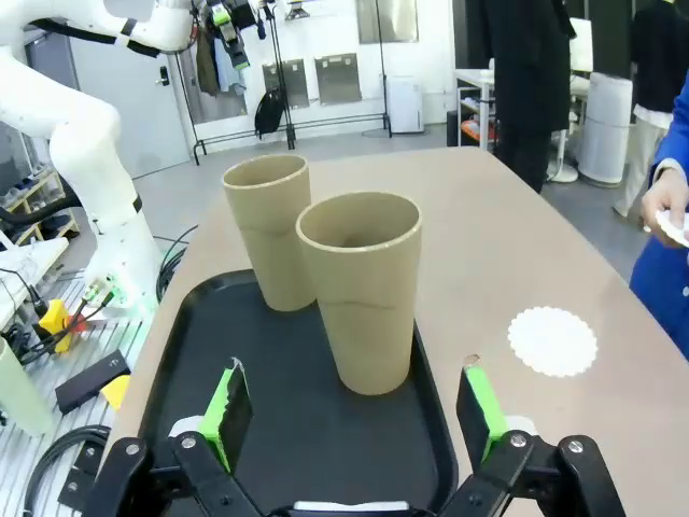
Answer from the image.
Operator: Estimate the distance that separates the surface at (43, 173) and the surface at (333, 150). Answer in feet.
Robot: 8.6
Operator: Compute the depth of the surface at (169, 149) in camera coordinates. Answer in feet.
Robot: 12.2
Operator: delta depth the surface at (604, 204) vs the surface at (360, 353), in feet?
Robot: 6.7
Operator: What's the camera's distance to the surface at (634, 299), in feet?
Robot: 1.3
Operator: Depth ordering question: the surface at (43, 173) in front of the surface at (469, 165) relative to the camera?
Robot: Nope
